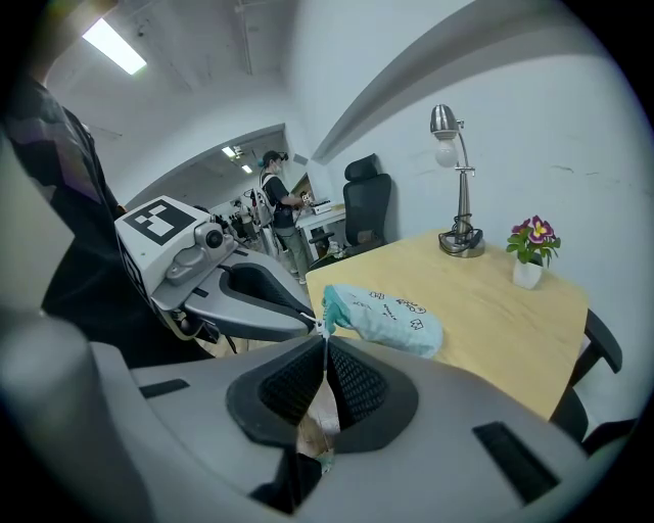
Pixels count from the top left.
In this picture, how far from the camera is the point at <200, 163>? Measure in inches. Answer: 117.5 in.
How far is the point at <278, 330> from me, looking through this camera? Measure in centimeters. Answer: 10.6 cm.
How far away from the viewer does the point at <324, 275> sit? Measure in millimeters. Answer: 496 mm.
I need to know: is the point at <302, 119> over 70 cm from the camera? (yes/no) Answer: Yes.
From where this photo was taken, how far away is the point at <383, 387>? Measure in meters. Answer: 0.049 m.
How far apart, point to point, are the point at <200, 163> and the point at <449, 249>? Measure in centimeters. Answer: 513.6 cm.
